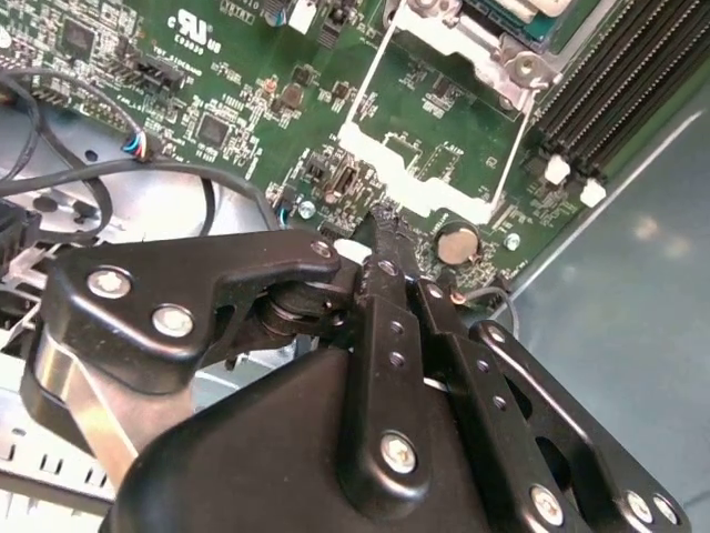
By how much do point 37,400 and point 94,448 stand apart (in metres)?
0.019

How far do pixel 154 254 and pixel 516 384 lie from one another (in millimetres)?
85

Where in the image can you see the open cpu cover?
(416, 177)

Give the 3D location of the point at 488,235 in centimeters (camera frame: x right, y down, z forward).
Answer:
(6.6, -1.4, 21.4)

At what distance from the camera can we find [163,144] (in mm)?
191

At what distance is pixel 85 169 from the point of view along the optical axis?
0.180 meters

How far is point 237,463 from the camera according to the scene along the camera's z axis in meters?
0.057

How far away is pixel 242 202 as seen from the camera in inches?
8.51

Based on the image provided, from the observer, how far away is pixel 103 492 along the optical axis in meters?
0.198

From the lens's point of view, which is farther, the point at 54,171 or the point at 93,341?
the point at 54,171

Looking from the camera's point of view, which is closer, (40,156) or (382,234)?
(382,234)

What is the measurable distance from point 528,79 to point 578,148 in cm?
3.8

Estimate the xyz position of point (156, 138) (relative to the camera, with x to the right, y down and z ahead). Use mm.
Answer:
(-85, -55, 190)

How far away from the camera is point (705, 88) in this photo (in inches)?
6.79

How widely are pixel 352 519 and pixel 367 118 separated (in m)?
0.157

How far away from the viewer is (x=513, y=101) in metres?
0.165

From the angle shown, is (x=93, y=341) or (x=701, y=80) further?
(x=701, y=80)

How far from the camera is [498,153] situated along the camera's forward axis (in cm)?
19.1
